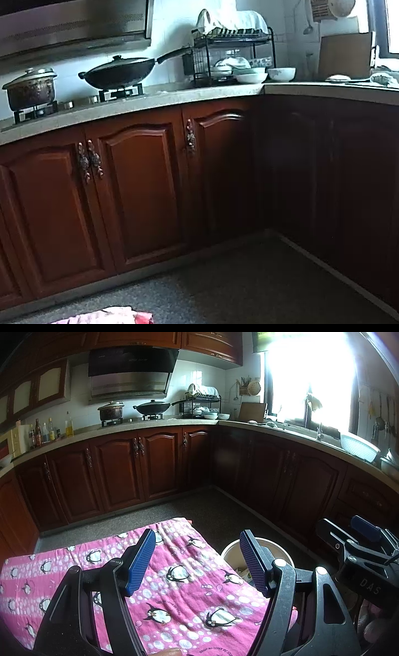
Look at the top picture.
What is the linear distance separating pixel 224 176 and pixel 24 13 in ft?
4.258

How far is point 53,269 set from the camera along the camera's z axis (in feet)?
4.265

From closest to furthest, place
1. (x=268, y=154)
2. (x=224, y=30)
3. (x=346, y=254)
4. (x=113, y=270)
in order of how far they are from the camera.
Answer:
(x=346, y=254), (x=113, y=270), (x=268, y=154), (x=224, y=30)

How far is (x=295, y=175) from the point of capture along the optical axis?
4.696 feet

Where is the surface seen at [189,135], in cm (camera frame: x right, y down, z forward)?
(-4.1, -11.2, 143.7)

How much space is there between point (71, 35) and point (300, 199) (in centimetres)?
138.6

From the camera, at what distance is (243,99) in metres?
1.507

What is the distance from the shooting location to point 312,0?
5.859ft

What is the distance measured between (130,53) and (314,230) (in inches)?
51.49

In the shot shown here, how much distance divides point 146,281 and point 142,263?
0.319 feet

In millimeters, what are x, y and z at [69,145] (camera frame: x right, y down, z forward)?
(-494, -78, 1252)

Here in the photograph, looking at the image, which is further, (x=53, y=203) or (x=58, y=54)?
(x=58, y=54)

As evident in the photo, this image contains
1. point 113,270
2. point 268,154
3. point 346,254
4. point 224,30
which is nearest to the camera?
point 346,254

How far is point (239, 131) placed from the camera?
1.524m

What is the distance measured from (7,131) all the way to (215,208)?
955mm

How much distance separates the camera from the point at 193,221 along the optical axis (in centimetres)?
152.4

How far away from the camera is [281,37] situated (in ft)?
6.942

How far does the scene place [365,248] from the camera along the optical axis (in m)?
1.086

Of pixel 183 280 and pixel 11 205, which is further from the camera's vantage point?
pixel 183 280

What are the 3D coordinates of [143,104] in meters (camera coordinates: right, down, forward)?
(-0.220, -0.232, 1.334)

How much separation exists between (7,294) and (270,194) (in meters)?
1.301

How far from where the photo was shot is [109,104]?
1282 mm

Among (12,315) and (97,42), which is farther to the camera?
(97,42)
